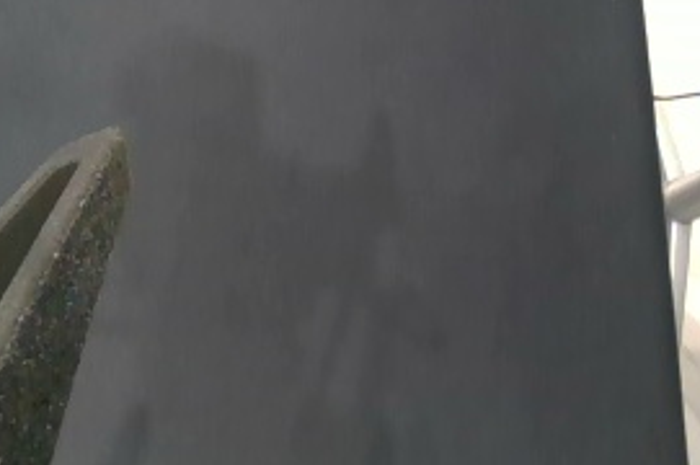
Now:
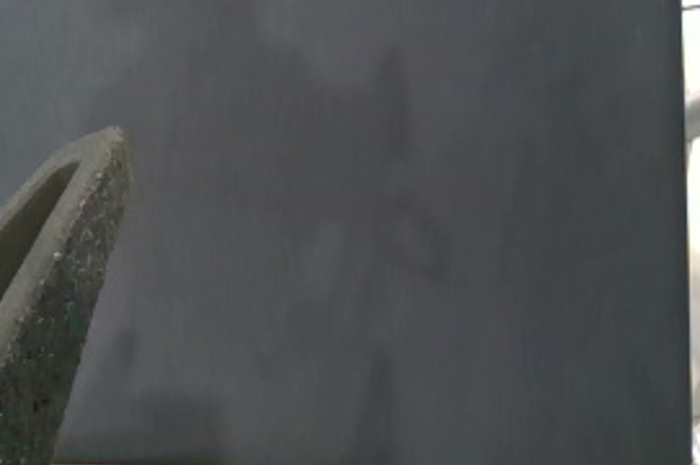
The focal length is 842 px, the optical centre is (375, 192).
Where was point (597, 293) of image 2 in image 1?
[593, 393]
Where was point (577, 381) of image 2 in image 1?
out of view
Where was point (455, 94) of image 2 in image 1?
[444, 209]
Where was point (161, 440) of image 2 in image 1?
out of view
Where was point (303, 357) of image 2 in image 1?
out of view
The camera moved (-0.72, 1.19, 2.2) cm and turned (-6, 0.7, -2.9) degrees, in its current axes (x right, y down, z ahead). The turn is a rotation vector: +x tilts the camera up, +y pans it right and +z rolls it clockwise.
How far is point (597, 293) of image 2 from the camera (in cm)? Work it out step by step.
Match in image 1: (593, 393)
Lens distortion: small
Corrected for the turn = (593, 393) rotated by (6, -0.7, 2.9) degrees = (570, 312)
Parallax in x = 570 - 597 = -27 px
Pixels from centre = 570 - 375 = 195 px
Depth = (focal length · move right - pixels from centre · move ahead) / parallax = (842 · (-0.72) - 195 · 2.2) / (-27) = (-606.24 - 429) / (-27) = -1035.24 / (-27) = 38.3 cm
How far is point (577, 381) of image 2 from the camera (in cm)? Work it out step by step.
Match in image 1: out of view, so can't triangulate
Depth ≈ 37.2 cm
